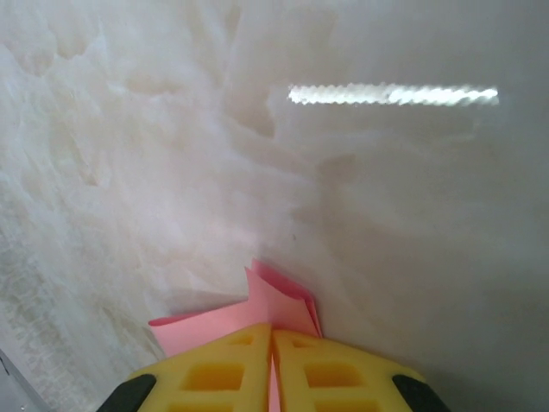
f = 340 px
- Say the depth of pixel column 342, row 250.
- 2.7 in from the camera.
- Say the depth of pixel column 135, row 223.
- 4.6 in from the camera.
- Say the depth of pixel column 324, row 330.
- 3.1 in from the camera.
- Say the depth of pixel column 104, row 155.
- 4.5 in from the camera.
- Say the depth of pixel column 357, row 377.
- 2.6 in from the camera.
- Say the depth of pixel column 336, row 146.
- 2.4 in from the camera.
